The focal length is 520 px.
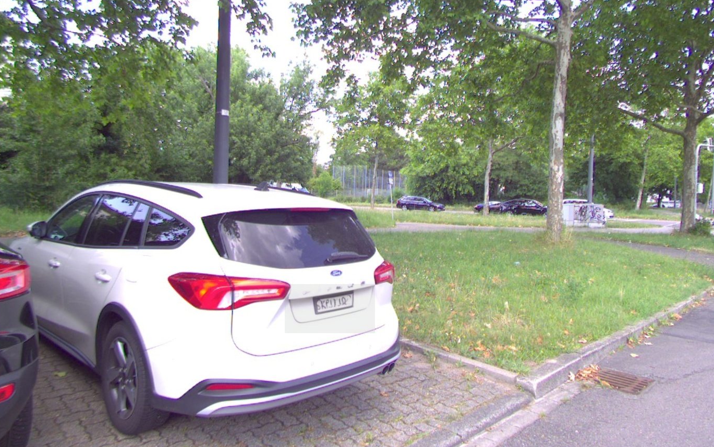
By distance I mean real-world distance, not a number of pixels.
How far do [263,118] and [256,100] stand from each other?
9.38ft

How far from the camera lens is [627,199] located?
66.0 meters

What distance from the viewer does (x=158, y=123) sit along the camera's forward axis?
69.1 ft

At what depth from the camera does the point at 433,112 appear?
36.1m

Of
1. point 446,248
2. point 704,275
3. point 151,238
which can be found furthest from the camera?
point 446,248

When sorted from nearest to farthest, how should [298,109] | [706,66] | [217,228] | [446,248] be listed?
[217,228] < [446,248] < [706,66] < [298,109]

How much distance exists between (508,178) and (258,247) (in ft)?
220

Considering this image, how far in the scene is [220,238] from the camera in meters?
2.88

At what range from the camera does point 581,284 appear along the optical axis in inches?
306

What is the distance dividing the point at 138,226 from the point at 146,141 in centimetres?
2035

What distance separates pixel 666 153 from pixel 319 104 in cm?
4294

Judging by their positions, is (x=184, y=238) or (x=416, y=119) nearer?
(x=184, y=238)

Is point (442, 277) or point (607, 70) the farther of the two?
point (607, 70)

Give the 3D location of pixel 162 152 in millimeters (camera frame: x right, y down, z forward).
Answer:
(-9186, -3209, 24032)

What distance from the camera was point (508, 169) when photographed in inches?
2430

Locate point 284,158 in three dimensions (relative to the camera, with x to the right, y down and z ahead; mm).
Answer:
(-3908, -3349, 27564)

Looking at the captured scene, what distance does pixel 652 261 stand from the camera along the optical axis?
10852mm

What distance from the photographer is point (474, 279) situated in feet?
25.8

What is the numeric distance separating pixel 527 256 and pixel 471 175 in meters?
55.2

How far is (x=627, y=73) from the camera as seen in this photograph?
759 inches

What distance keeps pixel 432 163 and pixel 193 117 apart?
4201 centimetres

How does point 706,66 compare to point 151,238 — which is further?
point 706,66

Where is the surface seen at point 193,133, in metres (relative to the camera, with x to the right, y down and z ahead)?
(-8.22, -4.33, 25.53)
